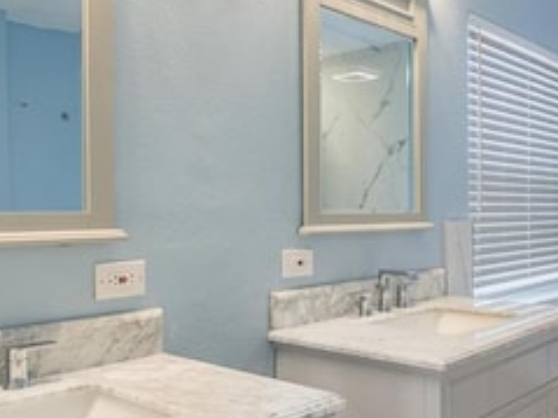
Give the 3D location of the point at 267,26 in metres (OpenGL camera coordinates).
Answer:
(-0.02, 0.50, -1.84)

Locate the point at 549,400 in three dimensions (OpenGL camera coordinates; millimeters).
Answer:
(837, -590, -1936)

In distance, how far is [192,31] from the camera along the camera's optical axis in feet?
5.48

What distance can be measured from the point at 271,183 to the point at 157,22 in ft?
1.70

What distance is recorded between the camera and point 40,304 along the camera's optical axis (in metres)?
1.41

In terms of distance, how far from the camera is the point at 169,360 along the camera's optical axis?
149 cm

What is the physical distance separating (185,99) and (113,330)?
0.58 meters

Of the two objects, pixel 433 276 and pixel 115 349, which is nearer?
pixel 115 349

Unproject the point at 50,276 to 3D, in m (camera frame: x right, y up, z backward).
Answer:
(-0.47, -0.14, -1.42)

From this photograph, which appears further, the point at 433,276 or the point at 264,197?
the point at 433,276

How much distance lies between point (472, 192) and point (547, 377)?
989mm

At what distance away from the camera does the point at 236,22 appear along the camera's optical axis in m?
1.77

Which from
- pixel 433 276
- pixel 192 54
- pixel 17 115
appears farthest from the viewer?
pixel 433 276

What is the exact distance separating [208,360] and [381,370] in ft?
1.43

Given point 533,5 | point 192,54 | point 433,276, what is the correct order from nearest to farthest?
point 192,54 < point 433,276 < point 533,5

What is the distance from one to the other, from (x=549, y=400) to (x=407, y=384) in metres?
0.70

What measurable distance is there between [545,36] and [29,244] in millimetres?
2811

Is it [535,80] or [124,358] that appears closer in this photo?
[124,358]

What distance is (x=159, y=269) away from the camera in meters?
1.60

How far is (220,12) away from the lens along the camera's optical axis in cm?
173

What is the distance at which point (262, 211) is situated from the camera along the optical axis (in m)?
1.81

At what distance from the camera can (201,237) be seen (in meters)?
1.68

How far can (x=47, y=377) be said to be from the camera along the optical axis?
1371 millimetres
